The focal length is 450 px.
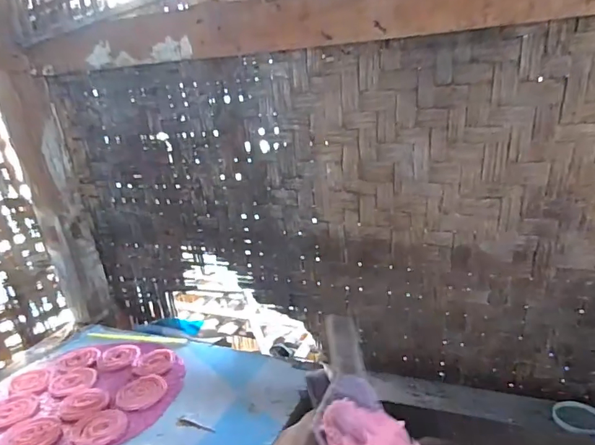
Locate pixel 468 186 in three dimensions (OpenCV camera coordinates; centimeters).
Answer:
(31.0, -6.0, 82.4)

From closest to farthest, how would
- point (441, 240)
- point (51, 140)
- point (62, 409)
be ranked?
1. point (62, 409)
2. point (441, 240)
3. point (51, 140)

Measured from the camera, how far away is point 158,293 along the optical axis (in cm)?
127.0

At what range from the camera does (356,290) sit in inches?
39.19

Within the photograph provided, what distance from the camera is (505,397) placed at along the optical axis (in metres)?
0.91

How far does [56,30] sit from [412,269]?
0.92 meters

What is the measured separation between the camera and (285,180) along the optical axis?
38.69 inches

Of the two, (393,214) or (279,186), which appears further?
(279,186)

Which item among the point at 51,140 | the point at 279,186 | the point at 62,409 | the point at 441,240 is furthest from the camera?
the point at 51,140

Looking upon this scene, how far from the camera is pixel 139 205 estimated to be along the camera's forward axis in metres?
1.18

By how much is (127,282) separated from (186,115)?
0.55 meters

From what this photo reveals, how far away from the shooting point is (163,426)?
70.0cm

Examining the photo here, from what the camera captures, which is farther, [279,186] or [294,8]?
[279,186]

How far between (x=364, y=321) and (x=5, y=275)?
0.92 meters

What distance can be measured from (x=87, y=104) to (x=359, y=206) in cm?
69.0

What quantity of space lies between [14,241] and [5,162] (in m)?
0.20

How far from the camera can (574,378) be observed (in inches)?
34.07

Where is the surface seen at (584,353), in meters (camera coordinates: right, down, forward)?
(0.558, 0.258, 0.843)

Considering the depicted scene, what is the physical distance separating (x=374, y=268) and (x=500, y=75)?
1.388 feet

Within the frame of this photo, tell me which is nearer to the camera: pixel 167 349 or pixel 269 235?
pixel 167 349

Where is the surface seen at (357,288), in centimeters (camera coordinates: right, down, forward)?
(13.5, 15.1, 99.3)

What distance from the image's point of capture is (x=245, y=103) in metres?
0.96

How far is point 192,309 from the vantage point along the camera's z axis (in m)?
1.36
